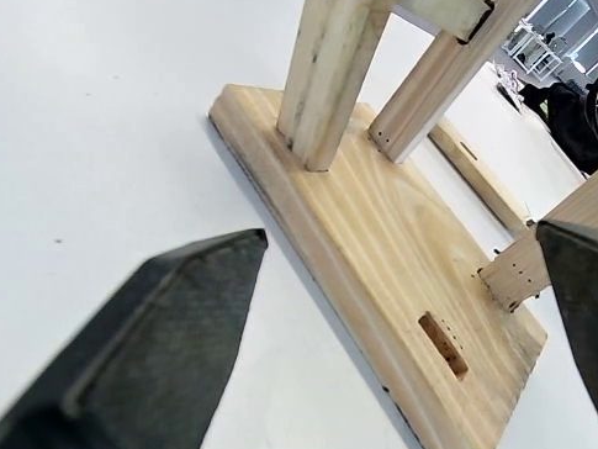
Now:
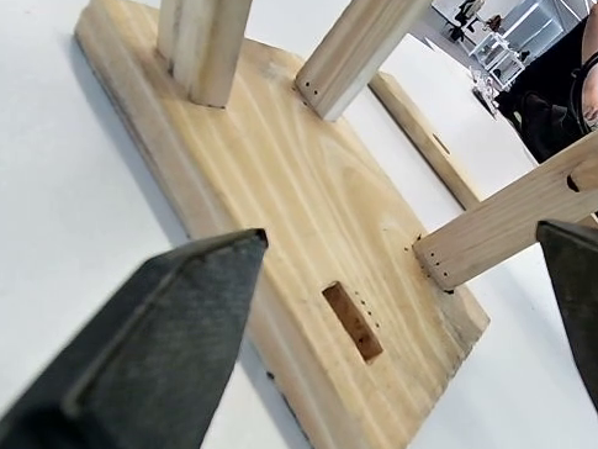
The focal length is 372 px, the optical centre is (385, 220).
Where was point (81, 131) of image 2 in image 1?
[155, 181]
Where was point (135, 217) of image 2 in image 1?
hidden
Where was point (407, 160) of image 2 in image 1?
[432, 170]
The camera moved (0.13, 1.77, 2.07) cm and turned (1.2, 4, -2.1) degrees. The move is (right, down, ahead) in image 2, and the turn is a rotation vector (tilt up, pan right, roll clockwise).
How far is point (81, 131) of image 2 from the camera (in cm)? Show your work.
In image 1: (155, 181)
Lens distortion: small
With the camera's turn undone = (155, 181) rotated by (-1.2, -4, 2.1) degrees = (120, 178)
Parallax in y = 178 - 131 = 47 px
Pixels from centre = 178 - 220 = -42 px
Depth = (focal length * move down - pixels from centre * move ahead) / parallax = (372 * 1.77 - (-42) * 2.07) / 47 = (658.44 - (-86.94)) / 47 = 745.38 / 47 = 15.9 cm
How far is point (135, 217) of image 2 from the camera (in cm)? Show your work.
In image 1: hidden, so can't triangulate
Depth ≈ 15.4 cm
